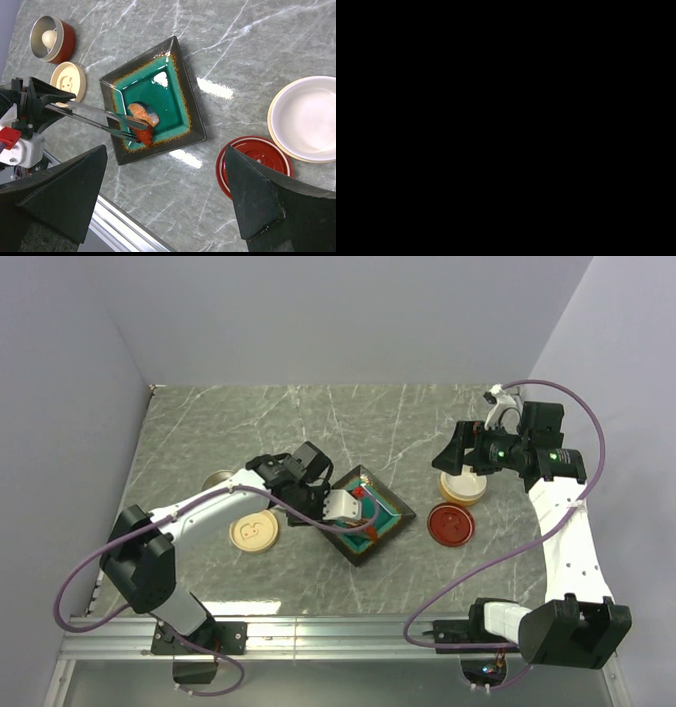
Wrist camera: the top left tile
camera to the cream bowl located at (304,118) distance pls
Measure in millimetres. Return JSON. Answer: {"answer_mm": 301}
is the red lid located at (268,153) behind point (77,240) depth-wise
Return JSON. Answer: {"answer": true}
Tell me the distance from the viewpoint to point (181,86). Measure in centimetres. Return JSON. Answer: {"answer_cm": 38.7}
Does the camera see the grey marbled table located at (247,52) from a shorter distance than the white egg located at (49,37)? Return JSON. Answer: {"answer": true}
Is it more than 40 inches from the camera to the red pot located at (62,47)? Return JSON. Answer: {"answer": false}
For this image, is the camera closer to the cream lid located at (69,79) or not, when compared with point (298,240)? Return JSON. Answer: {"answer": false}
